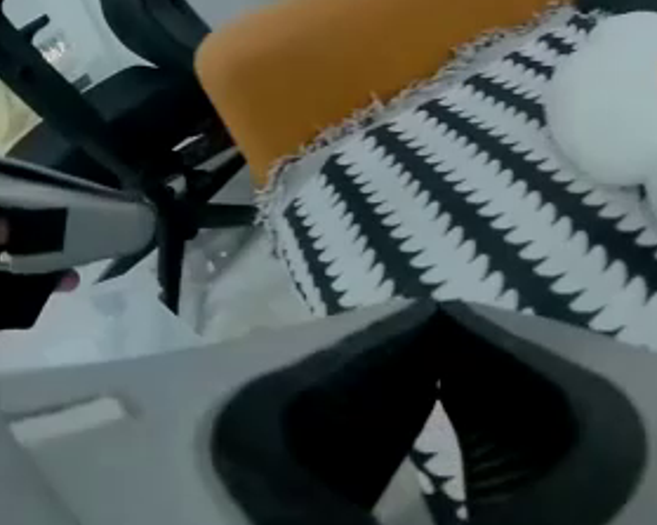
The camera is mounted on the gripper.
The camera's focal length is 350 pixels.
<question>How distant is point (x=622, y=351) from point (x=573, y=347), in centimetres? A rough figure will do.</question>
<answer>Approx. 1 centimetre.</answer>
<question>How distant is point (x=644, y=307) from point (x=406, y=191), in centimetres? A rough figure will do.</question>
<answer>Approx. 21 centimetres.</answer>
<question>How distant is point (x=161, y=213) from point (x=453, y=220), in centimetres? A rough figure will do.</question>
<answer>Approx. 76 centimetres.</answer>
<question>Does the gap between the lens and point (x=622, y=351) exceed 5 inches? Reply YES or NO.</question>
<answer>NO.</answer>
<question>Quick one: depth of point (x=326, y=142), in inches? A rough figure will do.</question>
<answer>Approx. 15 inches.</answer>
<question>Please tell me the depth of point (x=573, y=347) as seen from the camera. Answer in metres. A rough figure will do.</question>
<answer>Approx. 0.07 metres.</answer>
